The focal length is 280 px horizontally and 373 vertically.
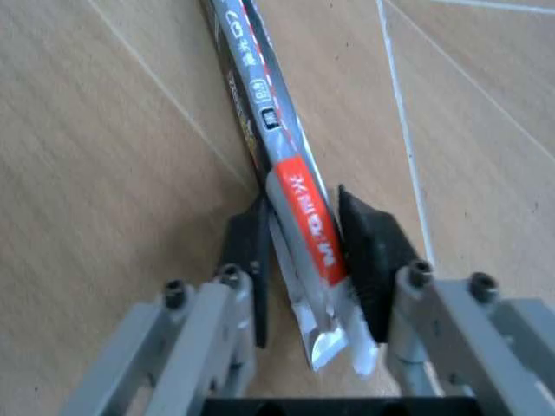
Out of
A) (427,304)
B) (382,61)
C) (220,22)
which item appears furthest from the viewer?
(382,61)

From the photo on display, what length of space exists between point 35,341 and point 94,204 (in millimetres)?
53

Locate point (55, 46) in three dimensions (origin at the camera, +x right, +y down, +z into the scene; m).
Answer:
(-0.130, -0.073, 0.164)

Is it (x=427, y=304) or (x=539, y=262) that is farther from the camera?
(x=539, y=262)

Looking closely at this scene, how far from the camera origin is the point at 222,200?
15.6 centimetres

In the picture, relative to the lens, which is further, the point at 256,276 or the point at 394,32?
the point at 394,32

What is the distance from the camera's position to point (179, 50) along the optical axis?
0.176 m

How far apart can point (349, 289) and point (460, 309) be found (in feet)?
0.161

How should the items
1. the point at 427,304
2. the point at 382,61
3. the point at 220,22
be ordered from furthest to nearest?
1. the point at 382,61
2. the point at 220,22
3. the point at 427,304

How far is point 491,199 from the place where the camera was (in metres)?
0.184

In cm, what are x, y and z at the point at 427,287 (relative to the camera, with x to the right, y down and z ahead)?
(4.5, 1.7, 8.2)

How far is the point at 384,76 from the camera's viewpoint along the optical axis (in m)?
0.197

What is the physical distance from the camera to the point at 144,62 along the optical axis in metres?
0.170

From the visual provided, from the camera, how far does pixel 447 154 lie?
18.8 cm

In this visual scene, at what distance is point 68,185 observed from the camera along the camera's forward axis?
0.145 metres

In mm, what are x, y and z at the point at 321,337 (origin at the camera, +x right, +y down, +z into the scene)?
(21, 43, 127)

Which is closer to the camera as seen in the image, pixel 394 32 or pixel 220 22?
pixel 220 22

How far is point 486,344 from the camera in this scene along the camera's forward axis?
6.3 cm

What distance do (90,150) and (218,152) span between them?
0.069 meters

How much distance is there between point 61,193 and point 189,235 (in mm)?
68

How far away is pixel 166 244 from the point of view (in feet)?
0.476

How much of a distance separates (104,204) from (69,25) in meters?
0.093

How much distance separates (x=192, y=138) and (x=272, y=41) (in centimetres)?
7.6
